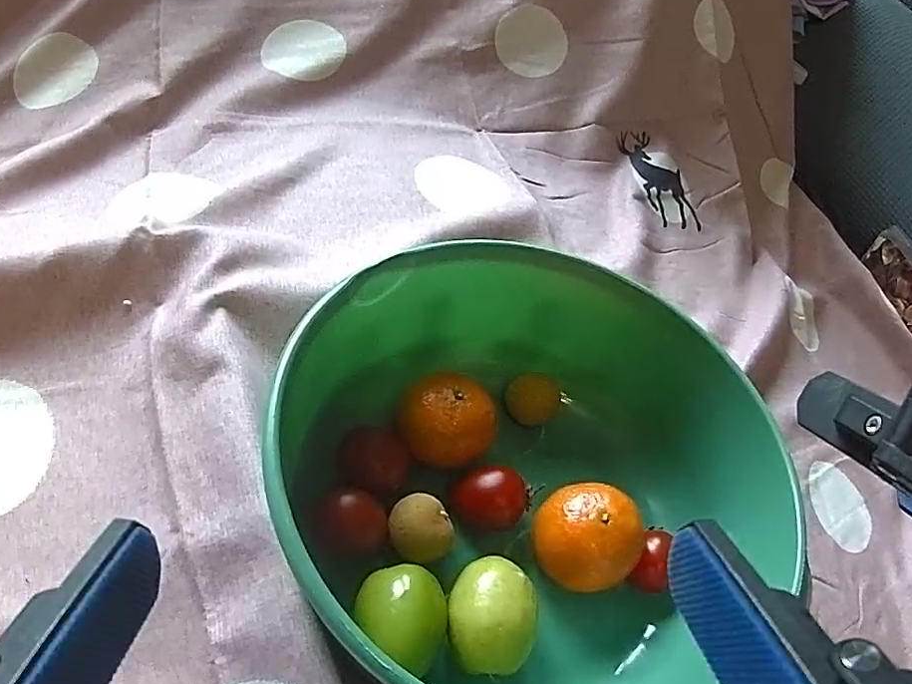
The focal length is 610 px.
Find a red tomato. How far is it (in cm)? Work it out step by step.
Location: (488, 499)
Edges: (465, 524), (516, 473)
Size in pixels = √((516 − 465)² + (524 − 473)²) = 72 px
True size ≈ 2.9 cm
Distance = focal length × true size / size in pixels = 610 × 2.9 / 72 = 24.6 cm
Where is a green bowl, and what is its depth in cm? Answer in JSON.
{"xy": [660, 417], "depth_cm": 27.5}
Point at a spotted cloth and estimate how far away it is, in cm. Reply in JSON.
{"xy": [1, 183], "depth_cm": 29.1}
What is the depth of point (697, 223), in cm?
48.2
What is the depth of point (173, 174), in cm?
35.1
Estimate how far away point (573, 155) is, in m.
0.48
